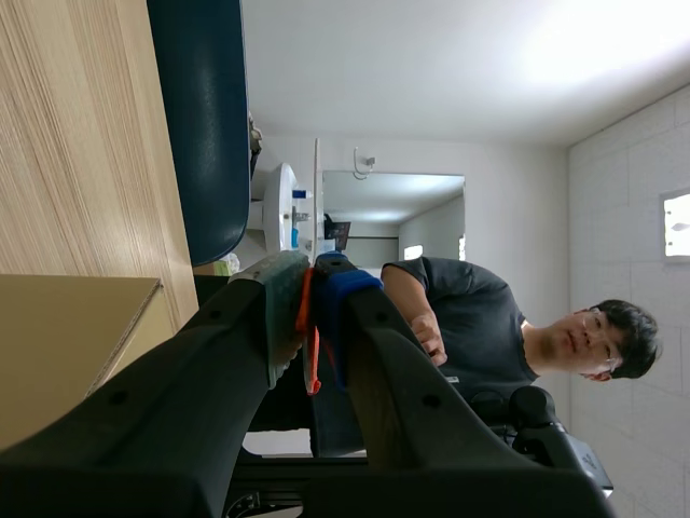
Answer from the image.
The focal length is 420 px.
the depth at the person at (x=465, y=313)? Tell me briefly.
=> About 3.6 ft from the camera.
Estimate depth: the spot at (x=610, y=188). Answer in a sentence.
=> It's 7.9 ft away.
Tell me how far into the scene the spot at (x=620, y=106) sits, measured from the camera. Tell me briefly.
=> 7.1 ft or so.
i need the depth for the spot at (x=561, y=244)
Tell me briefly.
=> Estimated at 9.1 ft.
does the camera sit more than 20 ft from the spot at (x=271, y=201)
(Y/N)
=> N
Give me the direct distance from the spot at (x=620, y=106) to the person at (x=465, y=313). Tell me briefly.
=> Roughly 5.8 ft in a straight line.
